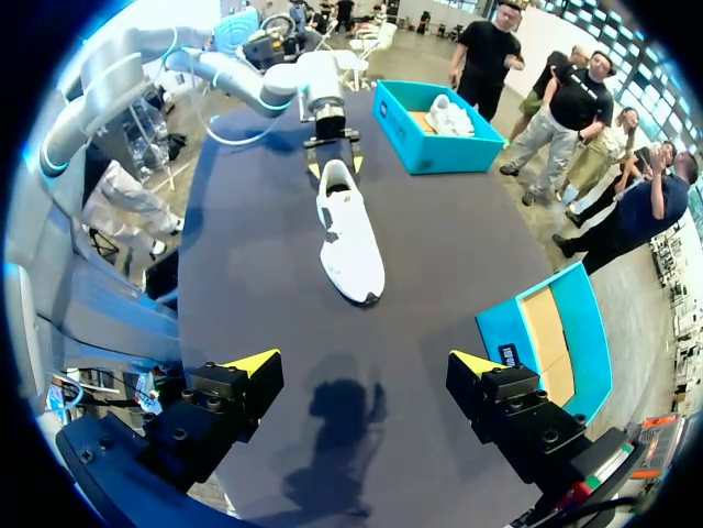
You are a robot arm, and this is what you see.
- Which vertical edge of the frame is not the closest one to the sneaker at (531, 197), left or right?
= left
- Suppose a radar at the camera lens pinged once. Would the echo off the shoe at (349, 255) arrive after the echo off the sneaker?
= no
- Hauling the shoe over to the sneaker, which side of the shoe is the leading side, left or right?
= right
